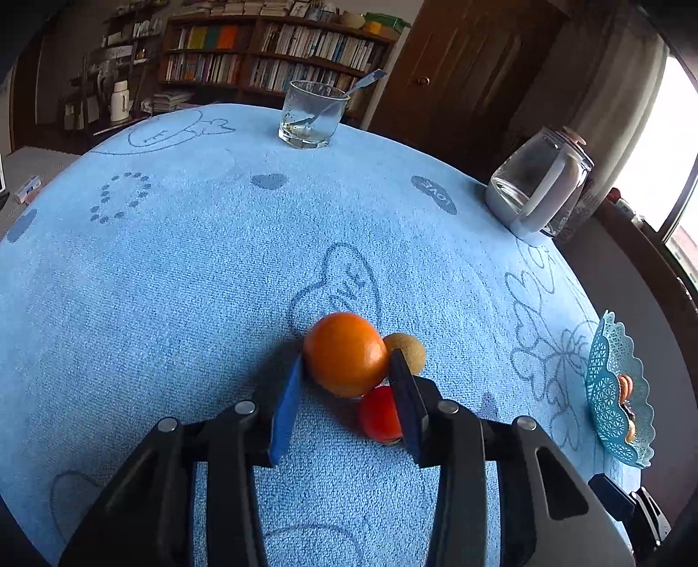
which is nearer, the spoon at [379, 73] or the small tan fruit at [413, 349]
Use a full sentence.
Comparing the spoon at [379, 73] and the small tan fruit at [413, 349], the smaller distance from the camera belongs to the small tan fruit.
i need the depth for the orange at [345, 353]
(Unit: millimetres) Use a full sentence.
From where the picture was taken, the orange at [345, 353] is about 109 millimetres away.
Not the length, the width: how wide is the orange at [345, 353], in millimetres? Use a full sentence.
From the image, the width of the orange at [345, 353] is estimated at 35 millimetres.
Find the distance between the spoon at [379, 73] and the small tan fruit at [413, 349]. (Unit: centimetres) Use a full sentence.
Between the spoon at [379, 73] and the small tan fruit at [413, 349], the distance is 26.1 centimetres.
